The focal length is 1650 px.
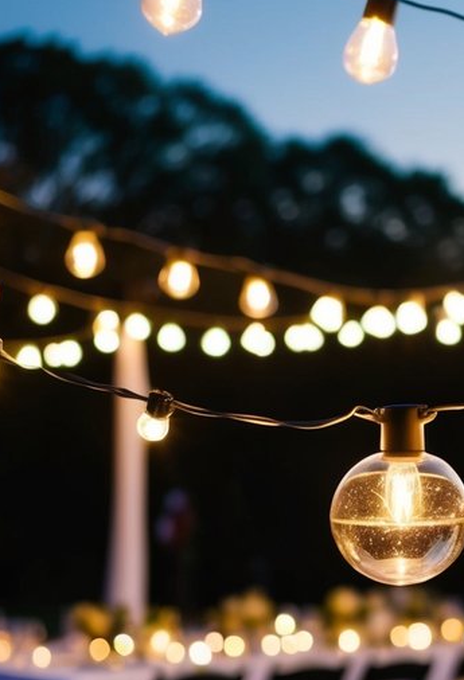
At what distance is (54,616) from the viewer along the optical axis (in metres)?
17.9

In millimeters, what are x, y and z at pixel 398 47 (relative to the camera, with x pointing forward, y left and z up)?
(3015, -303, 530)

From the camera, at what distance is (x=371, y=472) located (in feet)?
6.80

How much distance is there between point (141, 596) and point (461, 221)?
13620 mm

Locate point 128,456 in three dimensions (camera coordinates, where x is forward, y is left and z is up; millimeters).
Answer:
(9261, 578, -652)

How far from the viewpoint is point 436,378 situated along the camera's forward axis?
17708 millimetres

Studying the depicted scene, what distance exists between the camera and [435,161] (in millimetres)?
22350

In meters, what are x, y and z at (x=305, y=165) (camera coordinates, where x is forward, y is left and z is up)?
(22.32, -1.00, 2.33)

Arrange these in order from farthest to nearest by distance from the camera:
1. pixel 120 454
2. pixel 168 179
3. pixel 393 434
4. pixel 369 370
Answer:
pixel 168 179, pixel 369 370, pixel 120 454, pixel 393 434

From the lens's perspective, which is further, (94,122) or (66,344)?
(94,122)

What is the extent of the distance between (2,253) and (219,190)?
155 inches

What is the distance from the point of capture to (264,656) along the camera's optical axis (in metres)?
8.33

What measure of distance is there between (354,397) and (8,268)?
4.10 metres

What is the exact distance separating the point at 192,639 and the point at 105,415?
10205mm

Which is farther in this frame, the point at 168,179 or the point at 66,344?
the point at 168,179

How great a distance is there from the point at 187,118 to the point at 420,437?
2036 cm

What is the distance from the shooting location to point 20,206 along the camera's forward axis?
6890 mm

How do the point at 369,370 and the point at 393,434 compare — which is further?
the point at 369,370

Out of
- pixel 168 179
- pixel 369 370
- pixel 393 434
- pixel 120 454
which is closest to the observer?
pixel 393 434

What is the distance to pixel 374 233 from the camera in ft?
71.3

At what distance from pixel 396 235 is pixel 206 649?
1431 centimetres

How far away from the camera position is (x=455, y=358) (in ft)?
58.8

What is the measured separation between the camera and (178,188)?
21.7 meters
